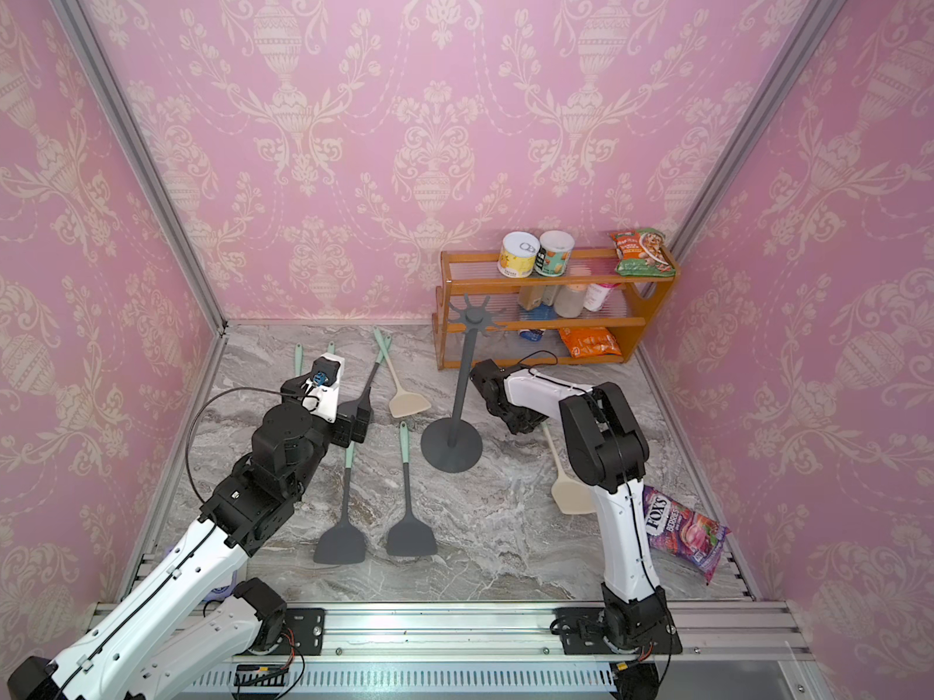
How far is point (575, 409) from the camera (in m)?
0.606
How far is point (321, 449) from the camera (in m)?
0.590
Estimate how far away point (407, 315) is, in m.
1.252
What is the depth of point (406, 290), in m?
1.177
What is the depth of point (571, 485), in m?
0.921
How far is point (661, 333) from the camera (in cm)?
115.2
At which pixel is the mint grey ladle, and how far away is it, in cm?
(343, 543), 85.5 cm
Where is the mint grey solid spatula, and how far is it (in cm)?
(413, 536), 83.5 cm
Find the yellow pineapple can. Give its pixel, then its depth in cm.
(516, 259), 87.7 cm
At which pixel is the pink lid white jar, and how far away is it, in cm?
(570, 300), 101.0 cm
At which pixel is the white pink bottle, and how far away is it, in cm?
(597, 293), 98.5 cm
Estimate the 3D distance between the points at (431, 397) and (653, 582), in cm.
57.3
